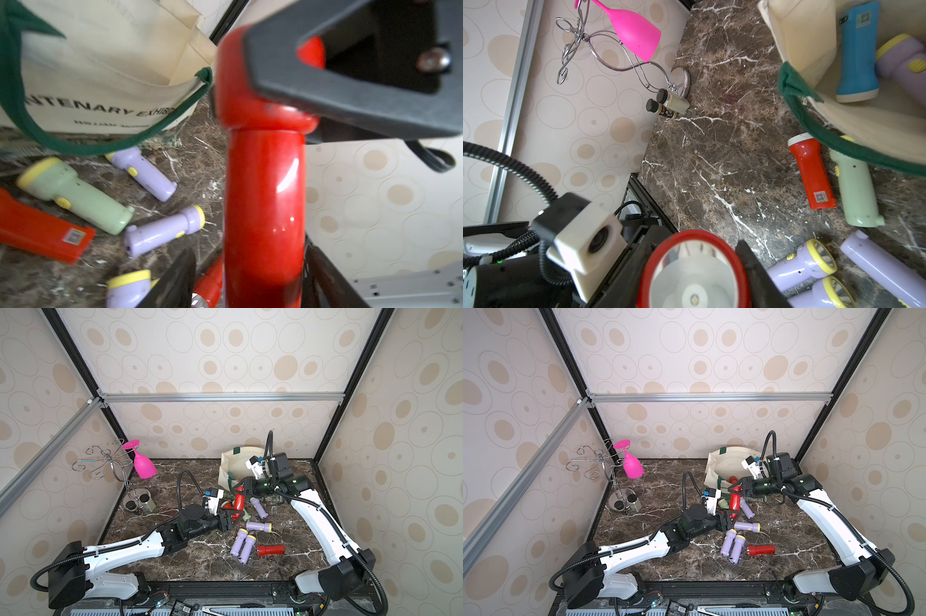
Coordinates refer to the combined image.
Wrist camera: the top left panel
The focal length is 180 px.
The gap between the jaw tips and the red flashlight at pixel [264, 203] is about 4.6 cm.
